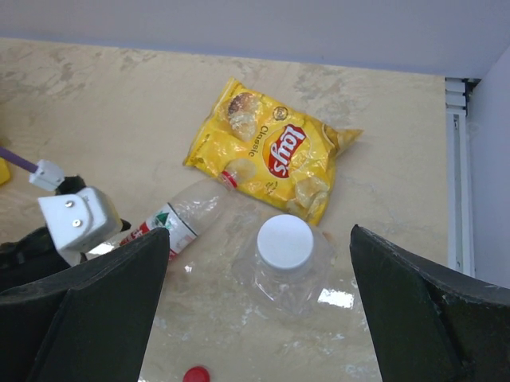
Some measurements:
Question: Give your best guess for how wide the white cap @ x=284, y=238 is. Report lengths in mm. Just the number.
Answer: 38

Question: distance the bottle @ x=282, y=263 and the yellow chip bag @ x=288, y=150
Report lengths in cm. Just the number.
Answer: 27.1

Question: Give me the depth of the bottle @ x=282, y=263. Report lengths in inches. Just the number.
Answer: 8.2

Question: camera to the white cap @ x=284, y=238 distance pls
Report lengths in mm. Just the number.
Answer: 215

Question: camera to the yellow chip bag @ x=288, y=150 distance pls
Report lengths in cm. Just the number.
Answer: 45.4

